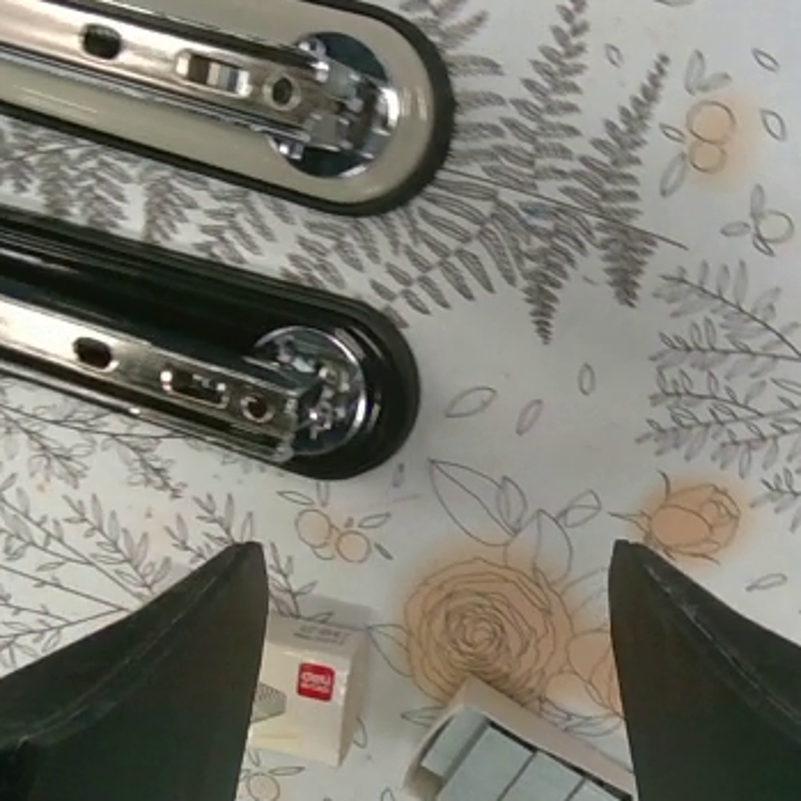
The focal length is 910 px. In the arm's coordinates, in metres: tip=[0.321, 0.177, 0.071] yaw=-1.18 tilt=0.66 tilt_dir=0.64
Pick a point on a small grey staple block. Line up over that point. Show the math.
Small grey staple block: pixel (545, 786)
Spot straight below the gripper: (490, 471)
Gap right in the image ≈ 0.015 m
Gap up in the image ≈ -0.072 m
Image right, in the arm's axes = (cos(yaw), sin(yaw)) = (cos(-1.18), sin(-1.18)) = (0.381, -0.925)
Image up, in the arm's axes = (-sin(yaw), cos(yaw)) = (0.925, 0.381)
Move = gap right · image right + gap up · image up = 0.015 · (0.381, -0.925) + (-0.072) · (0.925, 0.381) = (-0.061, -0.041) m
New position = tip + move = (0.321, 0.177) + (-0.061, -0.041) = (0.260, 0.136) m
Length of the move = √((-0.061)² + (-0.041)²) = 0.073 m
Already lined up (within 0.02 m)? 0.073 ≥ 0.02, so no
